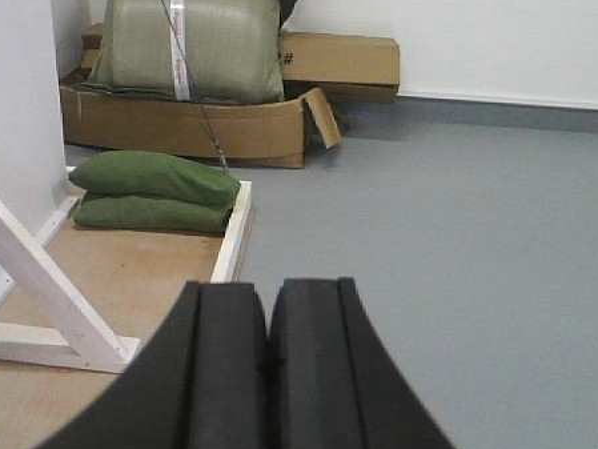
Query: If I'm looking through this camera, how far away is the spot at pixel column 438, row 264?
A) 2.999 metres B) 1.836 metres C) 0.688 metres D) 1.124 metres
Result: B
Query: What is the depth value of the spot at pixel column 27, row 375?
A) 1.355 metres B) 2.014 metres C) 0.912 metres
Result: A
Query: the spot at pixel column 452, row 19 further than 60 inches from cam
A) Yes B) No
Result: A
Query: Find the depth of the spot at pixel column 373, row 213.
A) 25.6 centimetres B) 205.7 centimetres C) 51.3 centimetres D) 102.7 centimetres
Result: B
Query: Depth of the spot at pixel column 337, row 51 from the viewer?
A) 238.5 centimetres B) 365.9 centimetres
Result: A
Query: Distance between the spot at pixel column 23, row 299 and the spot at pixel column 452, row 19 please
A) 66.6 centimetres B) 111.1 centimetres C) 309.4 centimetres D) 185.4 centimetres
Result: D
